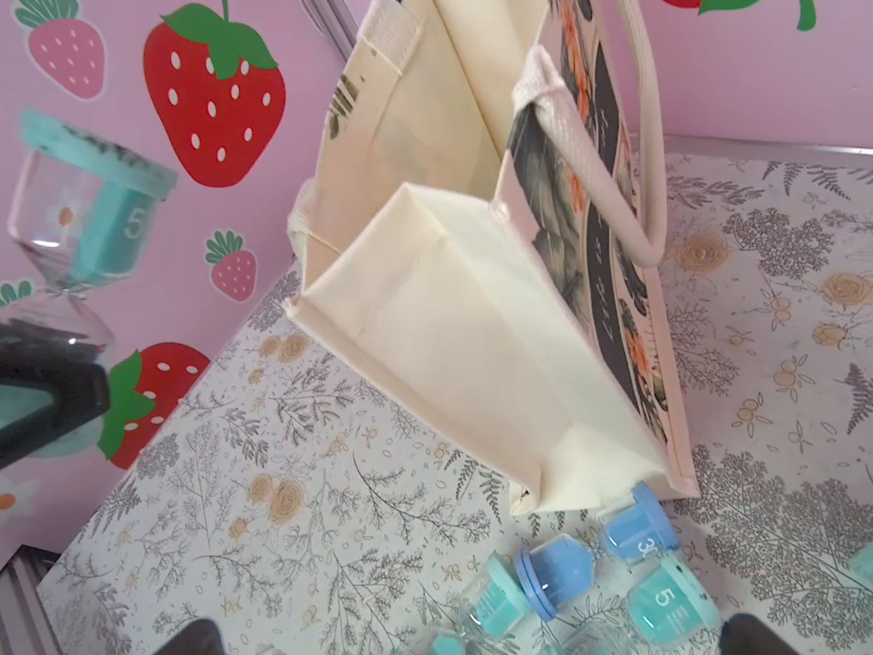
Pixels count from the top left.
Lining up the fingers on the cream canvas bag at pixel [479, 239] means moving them 3 mm to the right and 42 mm up.
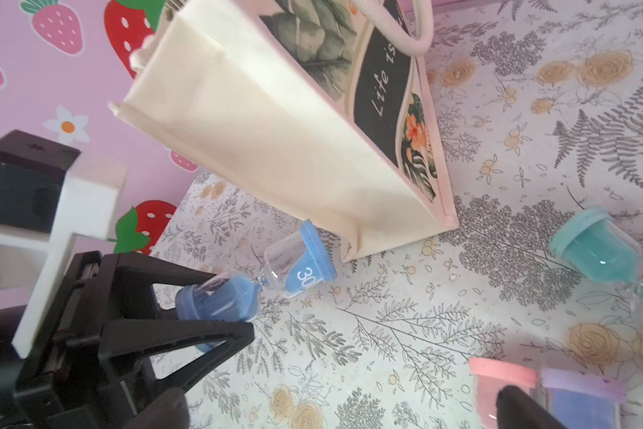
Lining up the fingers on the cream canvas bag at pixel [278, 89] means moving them 40 mm to the left and 73 mm up.
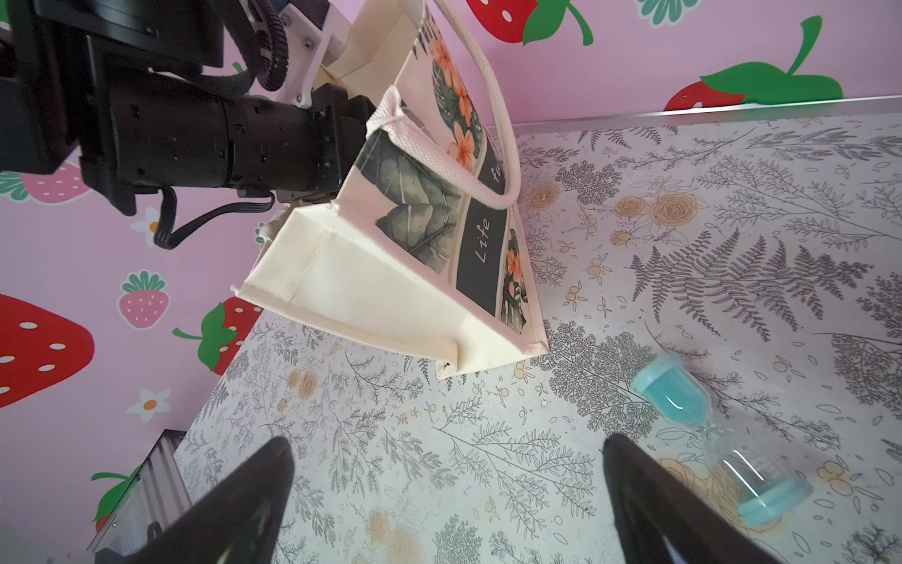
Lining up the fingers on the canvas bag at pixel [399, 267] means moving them 30 mm to the left and 6 mm up.
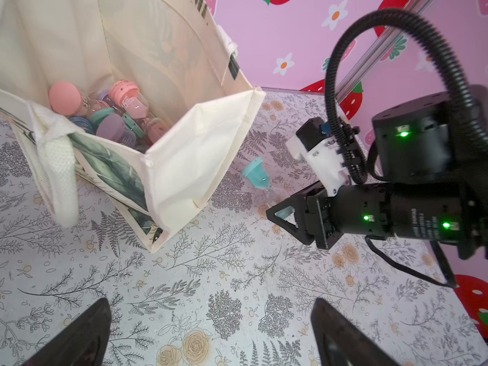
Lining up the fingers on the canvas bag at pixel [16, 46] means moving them 185 mm to the left and 114 mm up.
